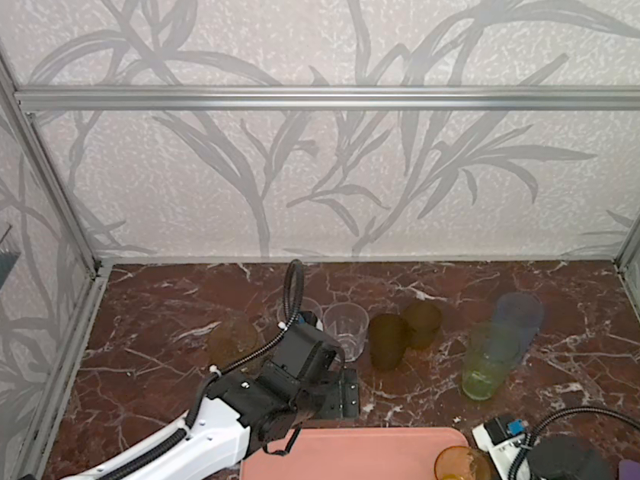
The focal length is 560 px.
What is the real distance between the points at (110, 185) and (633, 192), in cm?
106.7
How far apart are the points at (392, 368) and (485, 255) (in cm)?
39.2
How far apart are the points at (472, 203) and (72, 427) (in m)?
0.89
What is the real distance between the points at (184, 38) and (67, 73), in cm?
21.5
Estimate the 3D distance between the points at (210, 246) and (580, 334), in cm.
80.9
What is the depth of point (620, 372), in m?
1.06
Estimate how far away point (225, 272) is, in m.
1.23
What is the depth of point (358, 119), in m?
1.03
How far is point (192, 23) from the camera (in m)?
0.90
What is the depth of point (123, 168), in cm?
109.9
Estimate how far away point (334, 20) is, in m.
0.89
